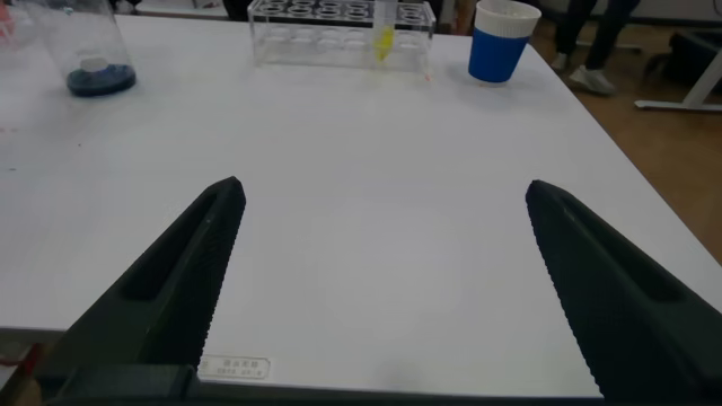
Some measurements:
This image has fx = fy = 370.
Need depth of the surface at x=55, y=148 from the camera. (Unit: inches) 14
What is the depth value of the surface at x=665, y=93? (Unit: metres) 2.20
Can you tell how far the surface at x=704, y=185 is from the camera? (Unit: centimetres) 156
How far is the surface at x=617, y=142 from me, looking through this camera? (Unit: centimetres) 177
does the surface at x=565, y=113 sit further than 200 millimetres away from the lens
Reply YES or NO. YES
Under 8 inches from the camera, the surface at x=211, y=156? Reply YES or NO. NO
